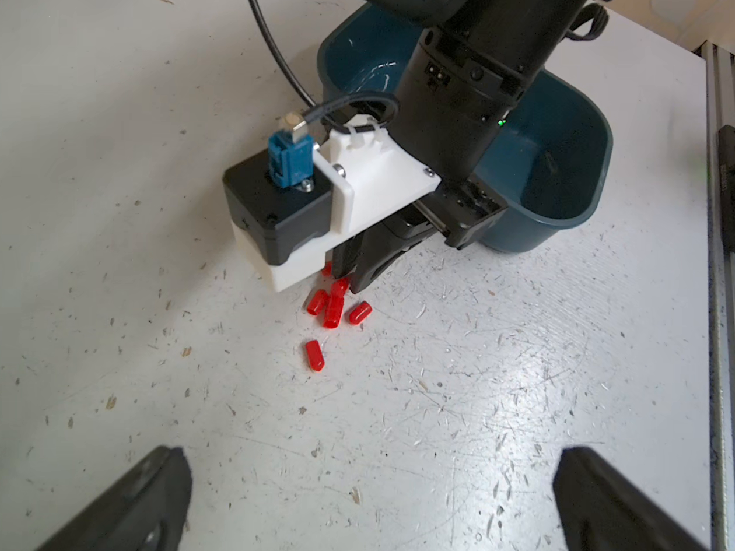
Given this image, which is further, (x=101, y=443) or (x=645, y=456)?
(x=645, y=456)

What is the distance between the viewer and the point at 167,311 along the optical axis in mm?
258

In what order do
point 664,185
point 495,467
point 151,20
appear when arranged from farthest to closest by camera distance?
point 664,185
point 151,20
point 495,467

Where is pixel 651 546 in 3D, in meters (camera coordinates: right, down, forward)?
(0.047, 0.042, 0.068)

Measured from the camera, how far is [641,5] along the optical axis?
1.936 feet

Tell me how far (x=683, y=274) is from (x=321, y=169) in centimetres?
38.4

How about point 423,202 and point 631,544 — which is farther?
point 423,202

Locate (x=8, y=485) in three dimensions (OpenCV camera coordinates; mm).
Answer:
(-181, 98, 209)

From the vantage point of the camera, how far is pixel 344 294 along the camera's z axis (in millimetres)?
281

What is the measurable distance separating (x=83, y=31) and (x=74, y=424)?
12.42 inches

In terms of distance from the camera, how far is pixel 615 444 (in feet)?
0.934

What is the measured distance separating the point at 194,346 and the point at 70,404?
67 millimetres

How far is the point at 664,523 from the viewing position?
0.233 feet

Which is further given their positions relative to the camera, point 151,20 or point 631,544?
point 151,20

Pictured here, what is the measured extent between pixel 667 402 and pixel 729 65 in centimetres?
57.2

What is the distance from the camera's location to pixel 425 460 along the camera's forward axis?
25.4 cm

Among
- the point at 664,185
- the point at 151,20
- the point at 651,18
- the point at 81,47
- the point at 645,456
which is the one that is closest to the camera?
the point at 645,456

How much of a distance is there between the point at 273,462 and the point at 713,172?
54.7cm

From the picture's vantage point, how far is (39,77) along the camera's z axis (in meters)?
0.309

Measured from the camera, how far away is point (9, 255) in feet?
0.825

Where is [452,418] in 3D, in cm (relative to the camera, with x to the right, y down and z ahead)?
(5.7, 8.8, 26.8)

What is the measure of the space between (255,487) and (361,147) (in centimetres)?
18.5

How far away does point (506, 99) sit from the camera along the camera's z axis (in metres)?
0.174
